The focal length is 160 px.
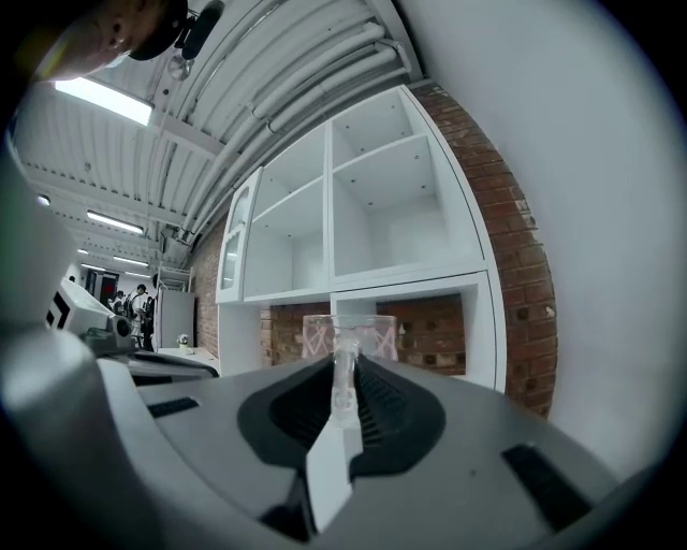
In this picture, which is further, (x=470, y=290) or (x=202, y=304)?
(x=202, y=304)

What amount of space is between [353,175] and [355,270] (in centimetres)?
26.7

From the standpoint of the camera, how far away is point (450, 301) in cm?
47.2

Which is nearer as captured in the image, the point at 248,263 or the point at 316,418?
the point at 316,418

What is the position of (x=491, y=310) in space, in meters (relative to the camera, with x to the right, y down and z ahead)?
(0.210, 0.054, 0.188)

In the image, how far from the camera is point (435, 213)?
1.553 feet

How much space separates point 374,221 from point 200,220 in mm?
2674

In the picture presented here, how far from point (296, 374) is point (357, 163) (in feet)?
1.501

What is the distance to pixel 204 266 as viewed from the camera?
2.031 m

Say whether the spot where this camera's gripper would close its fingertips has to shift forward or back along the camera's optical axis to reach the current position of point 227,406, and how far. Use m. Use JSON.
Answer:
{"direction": "back", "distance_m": 0.071}

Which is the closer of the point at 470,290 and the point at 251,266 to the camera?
the point at 470,290

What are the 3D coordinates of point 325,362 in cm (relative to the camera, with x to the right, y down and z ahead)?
(-1.3, 5.7, 9.6)

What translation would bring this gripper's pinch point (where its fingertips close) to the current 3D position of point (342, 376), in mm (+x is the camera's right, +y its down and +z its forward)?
(4, 24, 3)

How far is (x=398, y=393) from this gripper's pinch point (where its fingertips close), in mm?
53

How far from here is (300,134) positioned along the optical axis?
1.071 metres

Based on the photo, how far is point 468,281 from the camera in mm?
212

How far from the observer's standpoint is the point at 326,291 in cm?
34.4

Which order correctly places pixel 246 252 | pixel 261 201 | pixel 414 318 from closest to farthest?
1. pixel 414 318
2. pixel 246 252
3. pixel 261 201

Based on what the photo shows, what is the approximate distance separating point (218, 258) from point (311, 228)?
172.5cm

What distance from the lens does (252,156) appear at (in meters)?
1.153

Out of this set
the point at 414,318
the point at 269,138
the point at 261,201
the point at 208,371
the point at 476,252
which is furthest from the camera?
the point at 269,138

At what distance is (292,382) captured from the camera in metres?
0.065

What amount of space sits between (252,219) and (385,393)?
748 mm

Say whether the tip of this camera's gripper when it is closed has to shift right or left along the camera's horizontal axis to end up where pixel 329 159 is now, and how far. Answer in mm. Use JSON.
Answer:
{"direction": "left", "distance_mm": 46}

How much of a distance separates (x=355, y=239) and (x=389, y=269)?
202 millimetres

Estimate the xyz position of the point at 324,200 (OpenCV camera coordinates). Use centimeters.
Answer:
(-5.7, -19.1, 39.8)

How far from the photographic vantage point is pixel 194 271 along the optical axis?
244.7cm
